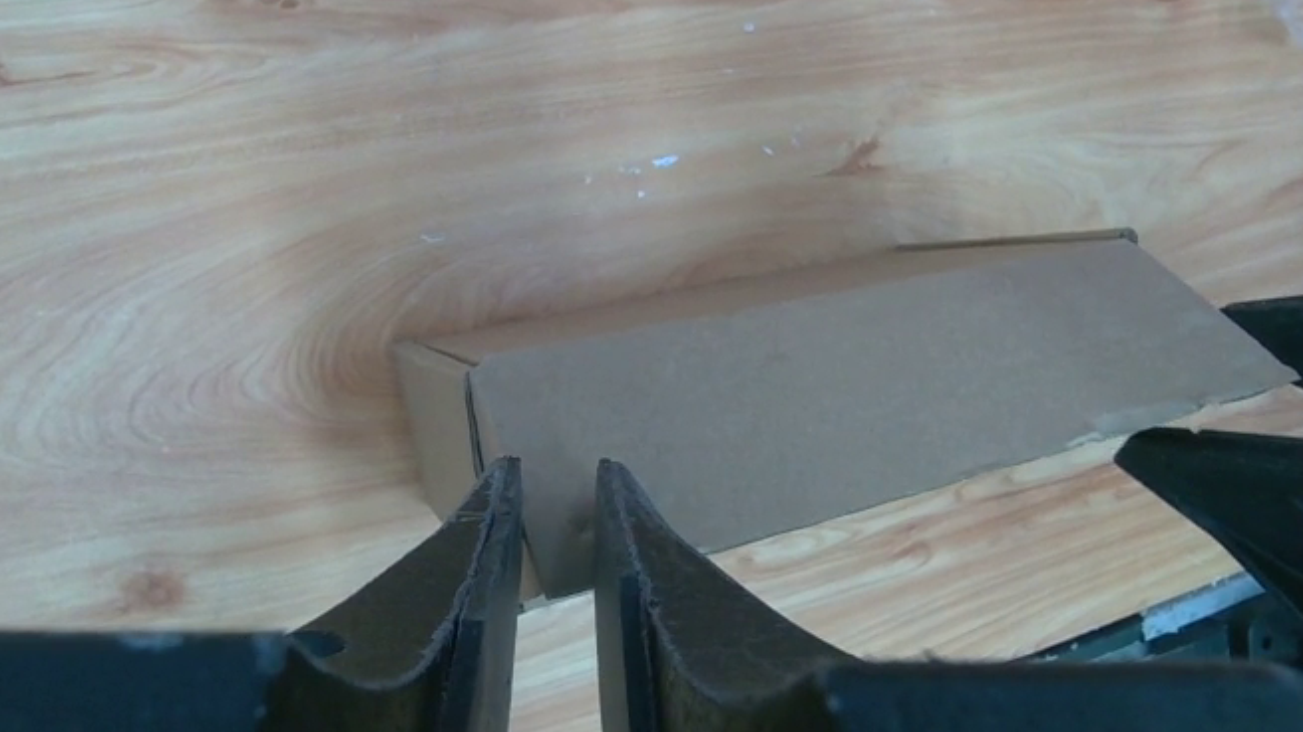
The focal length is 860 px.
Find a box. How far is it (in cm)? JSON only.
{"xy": [804, 392], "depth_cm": 17.6}
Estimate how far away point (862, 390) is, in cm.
17.8
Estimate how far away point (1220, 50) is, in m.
0.35
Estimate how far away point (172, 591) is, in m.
0.24
